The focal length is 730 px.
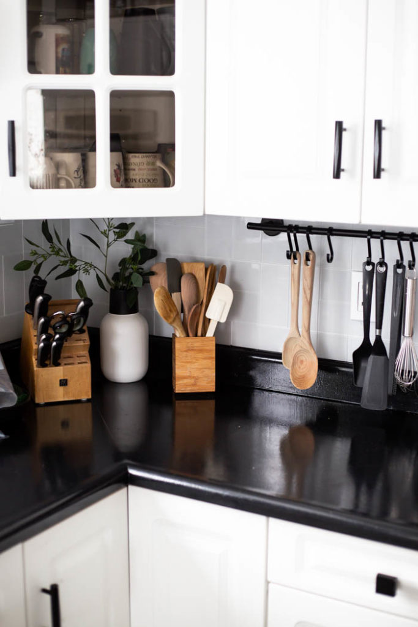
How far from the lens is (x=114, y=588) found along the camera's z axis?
58.3 inches

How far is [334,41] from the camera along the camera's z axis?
1428mm

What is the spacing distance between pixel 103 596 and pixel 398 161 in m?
1.04

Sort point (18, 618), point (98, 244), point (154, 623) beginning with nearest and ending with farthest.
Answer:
point (18, 618), point (154, 623), point (98, 244)

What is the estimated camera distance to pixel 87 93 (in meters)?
1.56

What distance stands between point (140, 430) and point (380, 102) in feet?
2.87

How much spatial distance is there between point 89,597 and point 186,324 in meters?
0.74

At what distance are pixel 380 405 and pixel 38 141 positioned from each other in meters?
0.98

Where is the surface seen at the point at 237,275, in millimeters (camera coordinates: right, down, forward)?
(77, -103, 1983)

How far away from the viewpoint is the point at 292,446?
158 cm

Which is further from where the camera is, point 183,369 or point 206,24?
point 183,369

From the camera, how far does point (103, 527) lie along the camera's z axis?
1437mm

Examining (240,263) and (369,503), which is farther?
(240,263)

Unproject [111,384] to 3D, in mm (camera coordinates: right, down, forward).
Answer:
(-267, 194, 1994)

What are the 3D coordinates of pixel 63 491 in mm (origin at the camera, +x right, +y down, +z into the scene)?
(-267, 328, 1337)

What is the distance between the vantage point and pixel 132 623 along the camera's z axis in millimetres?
1545

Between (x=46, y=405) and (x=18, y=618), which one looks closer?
(x=18, y=618)

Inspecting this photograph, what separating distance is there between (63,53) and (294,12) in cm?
50

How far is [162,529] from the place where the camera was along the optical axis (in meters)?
1.47

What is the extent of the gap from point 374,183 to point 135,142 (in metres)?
0.54

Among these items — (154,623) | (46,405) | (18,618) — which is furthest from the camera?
(46,405)

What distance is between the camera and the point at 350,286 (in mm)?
1831

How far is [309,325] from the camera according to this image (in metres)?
1.85
